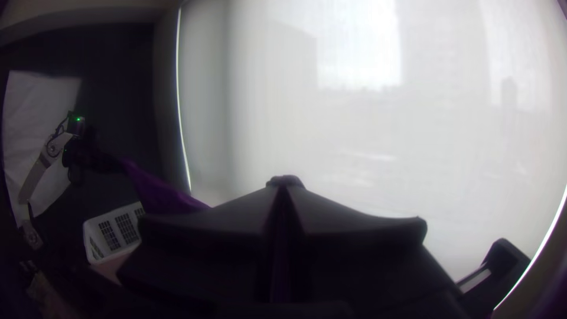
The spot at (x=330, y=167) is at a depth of 60 cm.
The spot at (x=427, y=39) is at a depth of 37 cm.
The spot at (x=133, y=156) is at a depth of 134 cm.
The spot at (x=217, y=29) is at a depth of 80 cm.
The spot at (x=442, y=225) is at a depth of 41 cm.
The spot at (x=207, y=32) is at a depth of 85 cm.
